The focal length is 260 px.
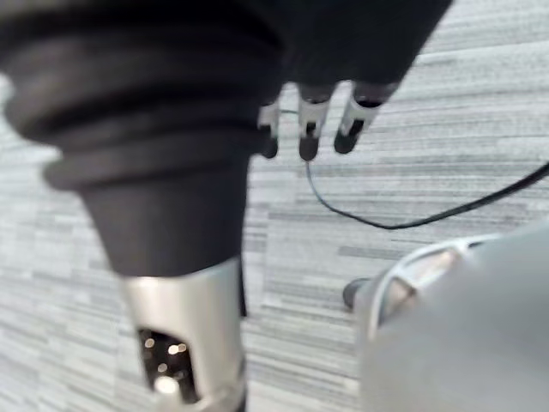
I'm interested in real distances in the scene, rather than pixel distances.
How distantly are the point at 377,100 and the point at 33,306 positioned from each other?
1.341 metres

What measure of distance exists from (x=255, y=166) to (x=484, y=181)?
0.497m

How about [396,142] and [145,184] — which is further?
[396,142]

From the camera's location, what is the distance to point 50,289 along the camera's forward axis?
3.126 ft

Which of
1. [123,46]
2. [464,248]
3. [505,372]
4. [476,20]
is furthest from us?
[476,20]

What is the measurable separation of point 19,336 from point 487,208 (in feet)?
5.119

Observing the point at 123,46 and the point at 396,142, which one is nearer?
the point at 123,46

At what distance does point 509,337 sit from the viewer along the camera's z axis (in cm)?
10.9

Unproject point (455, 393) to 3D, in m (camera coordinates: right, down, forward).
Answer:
(0.086, 0.081, 0.115)

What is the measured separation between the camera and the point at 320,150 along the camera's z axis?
63.2 centimetres

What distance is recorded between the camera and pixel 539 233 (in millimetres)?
137

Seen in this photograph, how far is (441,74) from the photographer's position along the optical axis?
21.57 inches

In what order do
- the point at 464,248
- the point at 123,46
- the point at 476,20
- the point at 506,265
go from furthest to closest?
the point at 476,20 → the point at 464,248 → the point at 506,265 → the point at 123,46

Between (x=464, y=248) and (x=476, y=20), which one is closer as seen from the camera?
(x=464, y=248)

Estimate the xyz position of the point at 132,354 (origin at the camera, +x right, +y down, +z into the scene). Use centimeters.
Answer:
(-39.8, 41.3, 76.1)

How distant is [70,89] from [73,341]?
1124 mm

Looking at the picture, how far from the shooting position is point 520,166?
475 millimetres

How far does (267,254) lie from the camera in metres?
0.649

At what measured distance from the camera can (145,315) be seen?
6.0 cm

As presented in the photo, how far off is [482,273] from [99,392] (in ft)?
3.441

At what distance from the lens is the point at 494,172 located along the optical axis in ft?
1.605

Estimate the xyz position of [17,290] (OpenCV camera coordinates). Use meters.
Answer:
(-1.021, 0.313, 1.041)

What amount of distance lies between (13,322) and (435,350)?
1.471 metres
